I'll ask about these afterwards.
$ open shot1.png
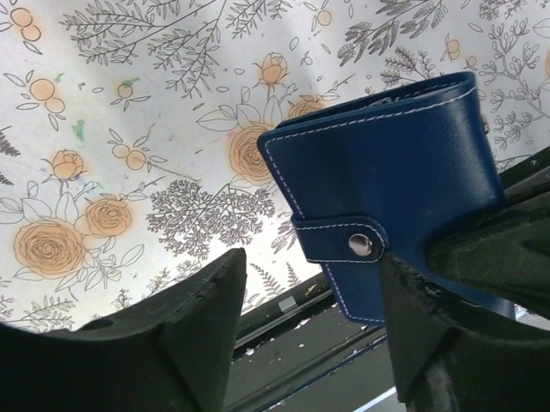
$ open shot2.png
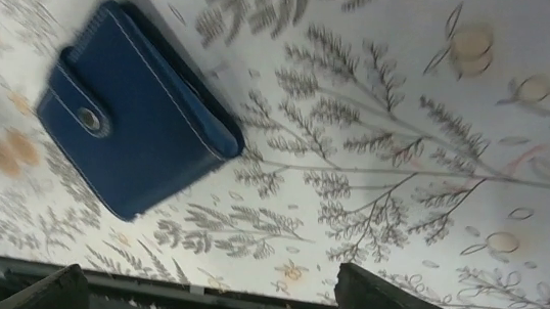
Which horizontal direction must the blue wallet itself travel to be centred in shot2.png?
Right.
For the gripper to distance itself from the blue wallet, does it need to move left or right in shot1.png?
Left.
